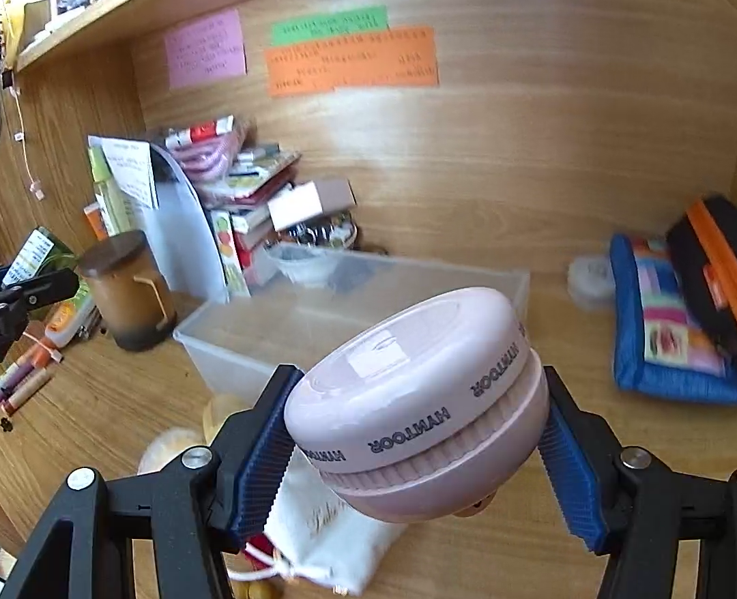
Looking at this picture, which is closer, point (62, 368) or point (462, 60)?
point (462, 60)

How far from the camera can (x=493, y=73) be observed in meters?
0.353

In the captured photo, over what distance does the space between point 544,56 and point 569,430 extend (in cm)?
37.3

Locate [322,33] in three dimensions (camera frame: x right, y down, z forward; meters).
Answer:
(-0.057, -0.286, 0.392)

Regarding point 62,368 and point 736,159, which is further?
point 62,368

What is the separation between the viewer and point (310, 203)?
0.440 meters

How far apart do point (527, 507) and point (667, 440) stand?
124 millimetres

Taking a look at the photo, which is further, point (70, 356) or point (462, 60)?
point (70, 356)

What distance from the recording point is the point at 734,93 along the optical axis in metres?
0.247

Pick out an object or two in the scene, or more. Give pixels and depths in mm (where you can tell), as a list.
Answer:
- blue pouch (665, 342): 255 mm
- white drawstring pouch (331, 540): 188 mm
- black-orange case (726, 274): 223 mm
- bottle (33, 254)

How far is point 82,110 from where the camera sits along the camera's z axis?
45.2cm

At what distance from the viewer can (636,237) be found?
37.9 centimetres

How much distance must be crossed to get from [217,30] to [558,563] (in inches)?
24.85

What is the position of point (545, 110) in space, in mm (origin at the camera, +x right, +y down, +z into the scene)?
(169, -184, 354)

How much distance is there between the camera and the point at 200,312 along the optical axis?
0.355 metres

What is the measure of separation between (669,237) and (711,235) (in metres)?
0.078

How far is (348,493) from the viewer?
3.32 inches

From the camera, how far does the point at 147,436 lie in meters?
0.335
